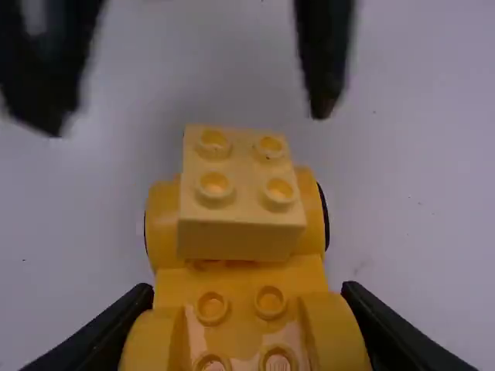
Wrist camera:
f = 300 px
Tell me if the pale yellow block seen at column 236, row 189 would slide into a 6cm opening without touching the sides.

yes

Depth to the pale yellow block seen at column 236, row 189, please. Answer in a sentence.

The camera is separated from the pale yellow block seen at column 236, row 189 by 3.1in.

